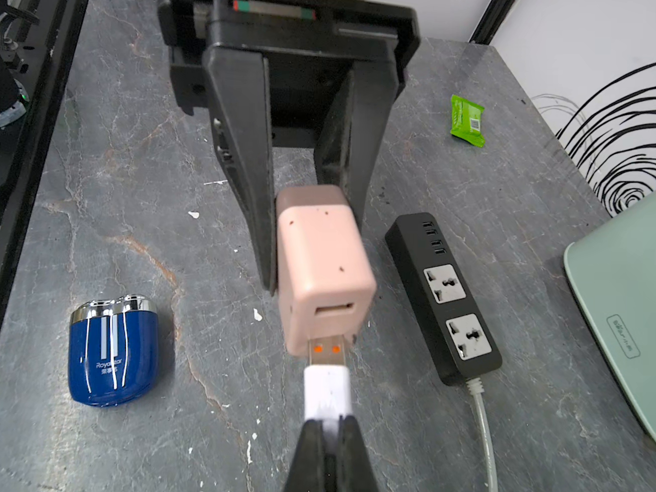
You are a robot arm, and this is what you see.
From the viewpoint of this photo, the spot at pixel (482, 195) is 17.6 in away.
The real-world distance between the spot at pixel (357, 404) and the spot at pixel (61, 432) is approximately 8.4 in.
The distance from the camera to the spot at pixel (574, 223) is 18.2 in.
As the crow flies, the spot at pixel (552, 372) to the spot at pixel (412, 427) is 6.6 in.
Of the spot at pixel (552, 372) and the spot at pixel (412, 427), the more distant from the viewpoint is the spot at pixel (552, 372).
